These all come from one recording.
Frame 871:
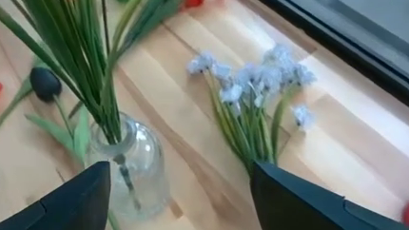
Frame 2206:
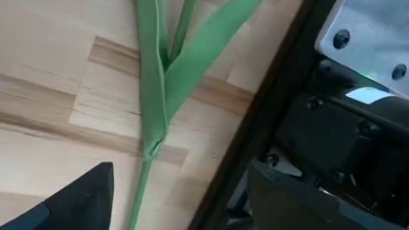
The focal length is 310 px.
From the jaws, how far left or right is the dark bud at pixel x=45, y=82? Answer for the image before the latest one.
Left 15.1 cm.
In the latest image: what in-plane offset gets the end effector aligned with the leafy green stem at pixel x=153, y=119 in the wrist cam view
Left 1.4 cm, then up 0.4 cm.
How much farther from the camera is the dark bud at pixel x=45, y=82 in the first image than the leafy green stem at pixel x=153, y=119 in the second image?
22.3 cm.
